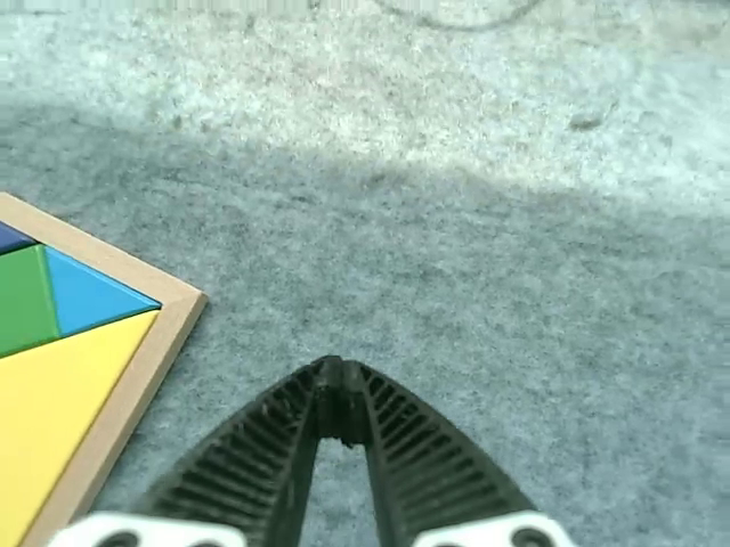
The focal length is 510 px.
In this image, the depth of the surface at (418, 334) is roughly 184 mm.
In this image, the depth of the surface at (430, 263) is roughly 190 mm.
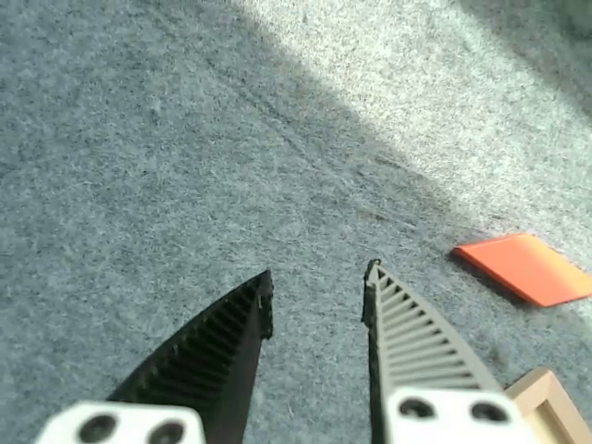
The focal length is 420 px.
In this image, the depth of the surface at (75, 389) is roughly 172 mm.
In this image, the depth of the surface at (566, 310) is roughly 203 mm.
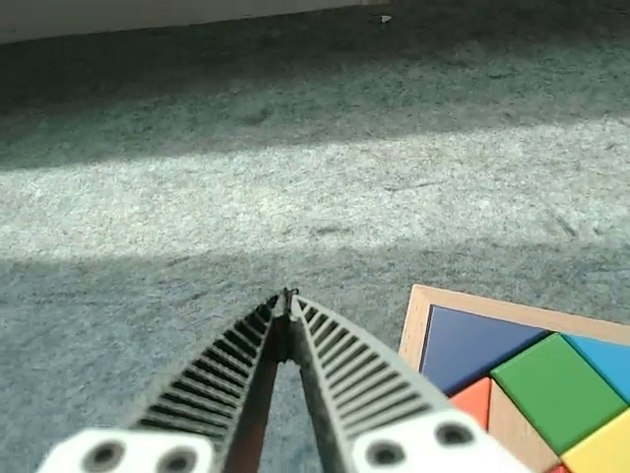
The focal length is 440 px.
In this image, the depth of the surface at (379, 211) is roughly 245 mm.
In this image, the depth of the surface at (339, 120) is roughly 298 mm.
